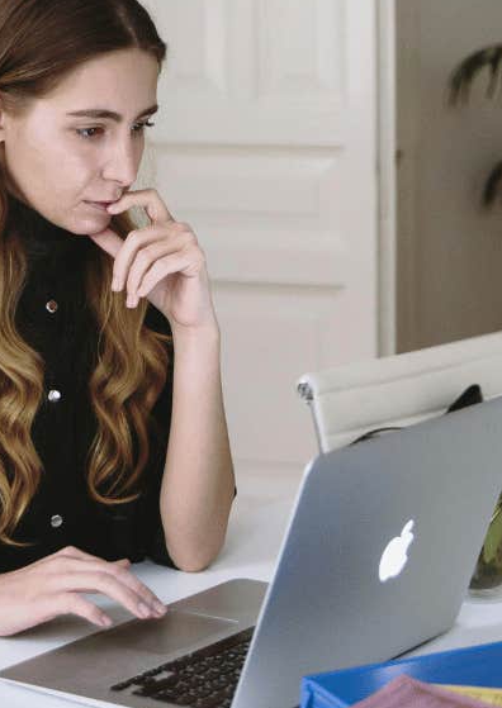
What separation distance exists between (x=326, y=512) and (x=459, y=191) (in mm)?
3963

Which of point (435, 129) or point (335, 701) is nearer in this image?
point (335, 701)

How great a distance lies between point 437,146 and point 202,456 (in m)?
3.32

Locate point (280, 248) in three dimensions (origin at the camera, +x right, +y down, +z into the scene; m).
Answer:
(0.07, -0.23, 3.86)

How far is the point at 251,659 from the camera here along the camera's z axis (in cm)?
125

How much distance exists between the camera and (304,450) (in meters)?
3.96

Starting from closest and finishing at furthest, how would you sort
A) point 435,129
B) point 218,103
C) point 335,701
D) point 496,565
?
1. point 335,701
2. point 496,565
3. point 218,103
4. point 435,129

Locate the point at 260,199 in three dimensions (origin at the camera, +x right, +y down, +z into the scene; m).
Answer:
(0.02, -0.35, 3.87)

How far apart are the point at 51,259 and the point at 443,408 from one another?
0.45 metres

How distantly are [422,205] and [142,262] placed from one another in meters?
3.24

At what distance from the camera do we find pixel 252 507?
2023 millimetres

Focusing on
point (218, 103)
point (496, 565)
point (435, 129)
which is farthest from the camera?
point (435, 129)

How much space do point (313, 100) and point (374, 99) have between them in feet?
0.48

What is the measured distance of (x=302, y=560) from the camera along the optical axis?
1211 mm

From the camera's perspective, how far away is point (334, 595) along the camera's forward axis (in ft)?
4.20

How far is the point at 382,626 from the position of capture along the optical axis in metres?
1.39

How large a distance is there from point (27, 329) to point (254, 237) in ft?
6.96

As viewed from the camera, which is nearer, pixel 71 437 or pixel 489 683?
pixel 489 683

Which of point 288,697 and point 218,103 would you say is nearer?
point 288,697

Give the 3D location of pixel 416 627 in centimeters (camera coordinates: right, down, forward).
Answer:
(14, 22, 145)

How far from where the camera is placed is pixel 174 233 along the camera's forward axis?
1737mm

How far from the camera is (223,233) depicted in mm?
3928

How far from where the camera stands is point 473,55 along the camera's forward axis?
16.3ft
